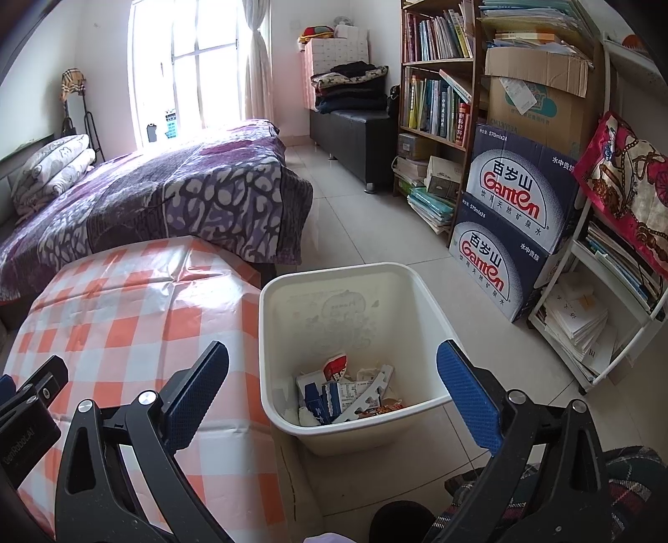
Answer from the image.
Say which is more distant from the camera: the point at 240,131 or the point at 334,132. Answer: The point at 334,132.
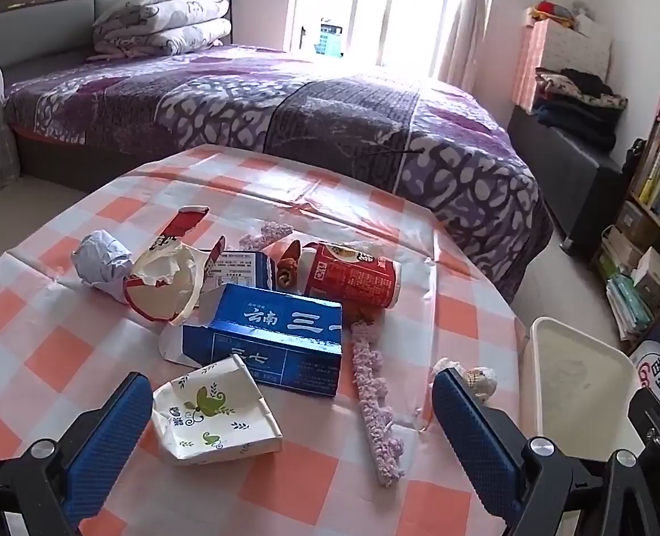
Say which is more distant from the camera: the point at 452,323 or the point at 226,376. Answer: The point at 452,323.
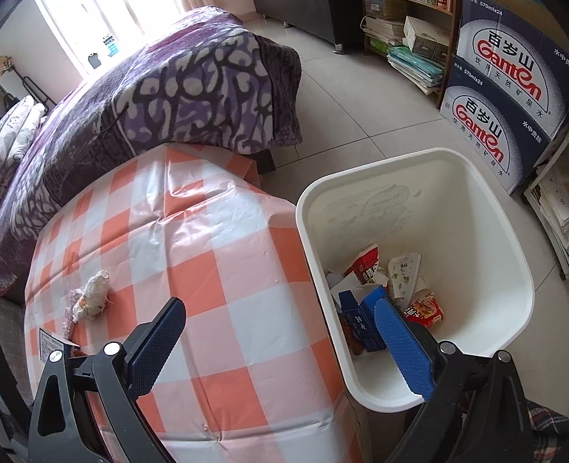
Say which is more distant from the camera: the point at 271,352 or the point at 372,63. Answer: The point at 372,63.
